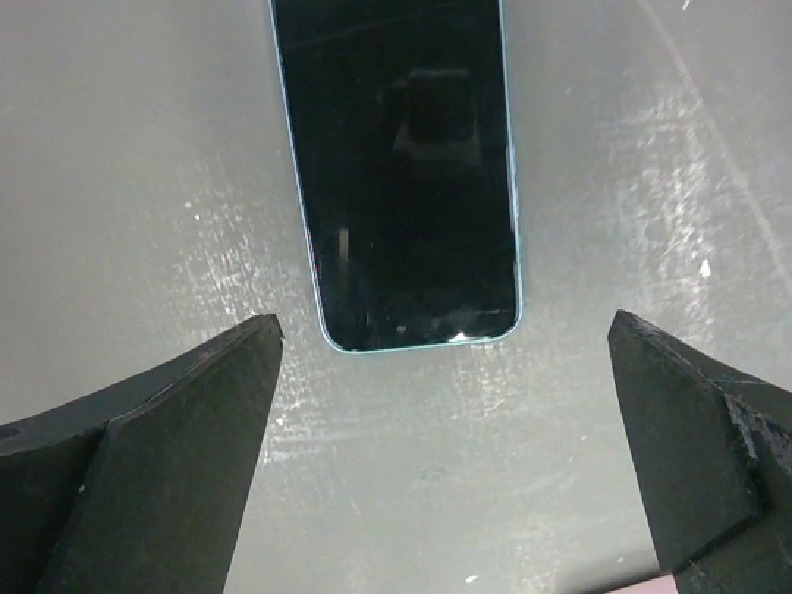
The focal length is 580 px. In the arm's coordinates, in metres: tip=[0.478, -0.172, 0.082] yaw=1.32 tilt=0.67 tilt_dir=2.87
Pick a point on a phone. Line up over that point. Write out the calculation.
Phone: at (387, 9)
Spot straight below the gripper: (442, 278)
Gap right in the picture ≈ -0.017 m
Gap up in the picture ≈ 0.089 m
Picture right, in the arm's axes = (cos(yaw), sin(yaw)) = (cos(1.32), sin(1.32)) = (0.248, 0.969)
Picture up, in the arm's axes = (-sin(yaw), cos(yaw)) = (-0.969, 0.248)
Move = gap right × picture right + gap up × picture up = -0.017 × (0.248, 0.969) + 0.089 × (-0.969, 0.248) = (-0.090, 0.006) m
Goal = tip + move = (0.478, -0.172) + (-0.090, 0.006) = (0.388, -0.166) m
Length of the move = √((-0.090)² + 0.006²) = 0.090 m
Lined up before moving (within 0.02 m)? 0.090 ≥ 0.02, so no
